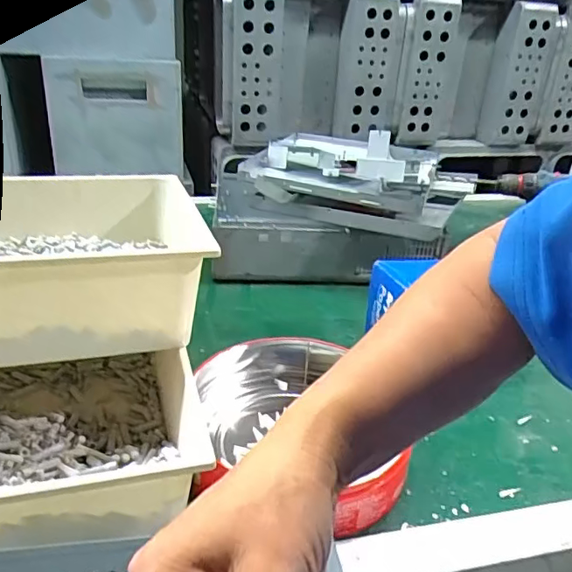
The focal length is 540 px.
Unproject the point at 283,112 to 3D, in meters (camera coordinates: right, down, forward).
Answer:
(-0.005, -0.406, 1.268)

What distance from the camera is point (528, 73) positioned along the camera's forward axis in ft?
4.77

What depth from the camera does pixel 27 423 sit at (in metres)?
0.57

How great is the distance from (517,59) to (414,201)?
0.81 m

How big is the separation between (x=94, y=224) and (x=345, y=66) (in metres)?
0.79

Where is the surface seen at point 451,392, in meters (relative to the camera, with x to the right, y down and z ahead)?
(0.085, 0.054, 0.278)

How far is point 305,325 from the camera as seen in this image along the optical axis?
0.82 meters

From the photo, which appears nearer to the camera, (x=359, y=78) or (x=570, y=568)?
(x=570, y=568)

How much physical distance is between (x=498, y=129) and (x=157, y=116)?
2.976 ft

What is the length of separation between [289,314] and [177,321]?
34.1 cm

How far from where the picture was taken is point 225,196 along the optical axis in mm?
1100

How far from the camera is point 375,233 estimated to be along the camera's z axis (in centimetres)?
88.3

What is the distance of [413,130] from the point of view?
139.6 cm

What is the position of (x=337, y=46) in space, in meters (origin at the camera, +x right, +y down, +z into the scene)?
(0.116, -0.544, 1.233)

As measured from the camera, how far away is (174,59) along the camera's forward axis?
3.597 ft

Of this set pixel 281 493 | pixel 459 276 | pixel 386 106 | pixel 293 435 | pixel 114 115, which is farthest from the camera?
pixel 386 106

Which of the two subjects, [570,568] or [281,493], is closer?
[281,493]

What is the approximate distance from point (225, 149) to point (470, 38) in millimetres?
703

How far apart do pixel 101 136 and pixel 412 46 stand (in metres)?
0.74

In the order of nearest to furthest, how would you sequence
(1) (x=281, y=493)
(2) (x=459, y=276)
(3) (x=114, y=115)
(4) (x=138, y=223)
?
(1) (x=281, y=493)
(2) (x=459, y=276)
(4) (x=138, y=223)
(3) (x=114, y=115)

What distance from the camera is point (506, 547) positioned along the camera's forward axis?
487mm

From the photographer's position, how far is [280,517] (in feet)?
0.63
